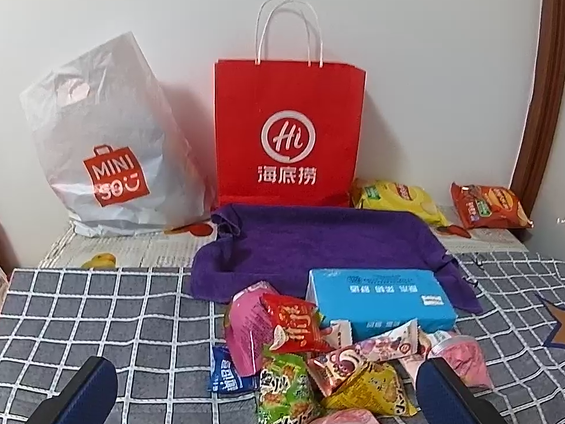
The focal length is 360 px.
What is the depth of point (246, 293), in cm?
36.6
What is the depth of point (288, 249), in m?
0.542
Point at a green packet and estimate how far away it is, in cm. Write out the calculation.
Position in the image: (288, 406)
Edge pixels: (259, 395), (315, 398)
Apparent span = sqrt((315 - 259)^2 + (398 - 395)^2) = 56 px
Physical span: about 4.7 cm
Distance from the camera = focal length * physical span / apparent span = 360 * 4.7 / 56 = 30.2 cm
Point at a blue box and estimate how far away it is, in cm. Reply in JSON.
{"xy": [379, 301], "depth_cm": 35.8}
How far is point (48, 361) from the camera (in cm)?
33.0
